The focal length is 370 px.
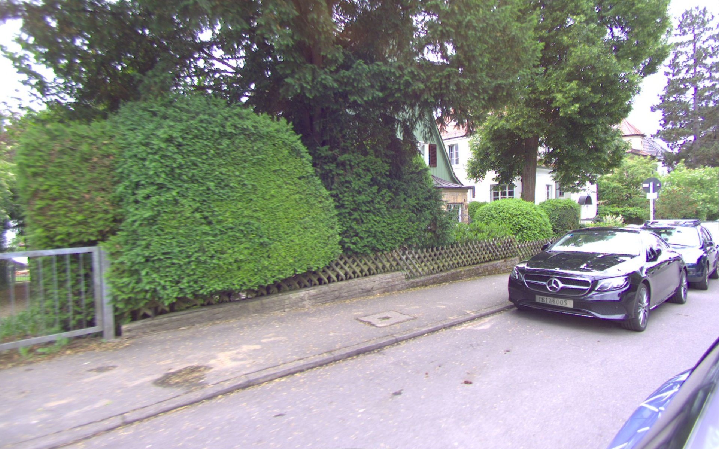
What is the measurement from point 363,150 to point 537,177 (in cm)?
1617

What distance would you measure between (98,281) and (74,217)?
0.77 m

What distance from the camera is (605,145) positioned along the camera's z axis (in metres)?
18.3

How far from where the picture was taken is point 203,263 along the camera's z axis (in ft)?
16.0

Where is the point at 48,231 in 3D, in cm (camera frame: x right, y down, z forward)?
(-351, 12, 427)

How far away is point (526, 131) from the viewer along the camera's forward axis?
18.3m

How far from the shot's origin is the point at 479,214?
13914 millimetres

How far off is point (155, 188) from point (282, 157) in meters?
1.79

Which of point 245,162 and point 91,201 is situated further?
point 245,162

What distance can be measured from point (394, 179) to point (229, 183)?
373 centimetres

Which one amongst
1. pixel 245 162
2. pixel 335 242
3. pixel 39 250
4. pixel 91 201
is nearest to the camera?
pixel 39 250

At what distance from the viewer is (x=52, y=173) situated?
417cm

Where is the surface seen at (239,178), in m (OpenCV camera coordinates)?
(-1.62, -0.56, 5.19)

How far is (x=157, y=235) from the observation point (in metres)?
4.59

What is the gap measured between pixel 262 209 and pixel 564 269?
448 cm

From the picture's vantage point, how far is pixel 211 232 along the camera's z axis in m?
4.93

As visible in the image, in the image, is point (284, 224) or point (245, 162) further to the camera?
point (284, 224)

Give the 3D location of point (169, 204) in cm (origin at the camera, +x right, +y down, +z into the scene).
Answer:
(-231, -20, 464)

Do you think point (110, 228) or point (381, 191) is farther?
point (381, 191)

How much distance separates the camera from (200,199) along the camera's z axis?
16.0 ft

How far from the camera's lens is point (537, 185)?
20.6 meters

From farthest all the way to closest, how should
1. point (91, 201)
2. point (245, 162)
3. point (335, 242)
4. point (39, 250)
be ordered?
1. point (335, 242)
2. point (245, 162)
3. point (91, 201)
4. point (39, 250)

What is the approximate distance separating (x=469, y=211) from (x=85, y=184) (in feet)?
60.1
